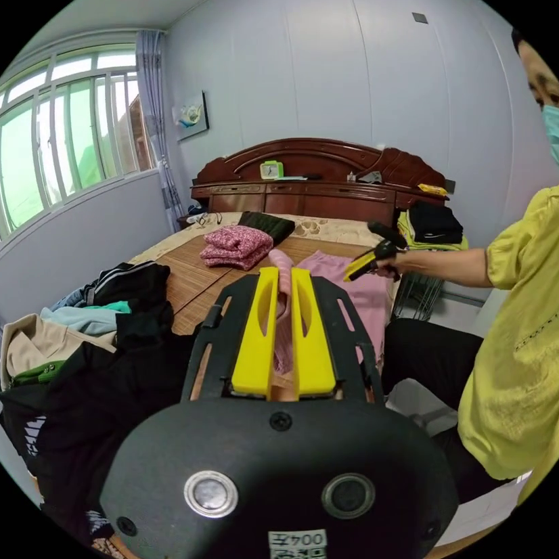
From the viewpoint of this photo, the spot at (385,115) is 128.7 cm away.
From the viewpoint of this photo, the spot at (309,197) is 187.3 cm away.
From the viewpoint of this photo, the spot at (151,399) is 43.8 cm away.
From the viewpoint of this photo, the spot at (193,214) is 276.4 cm away.
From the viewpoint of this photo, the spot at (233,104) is 187.2 cm away.
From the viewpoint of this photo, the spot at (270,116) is 181.1 cm away.
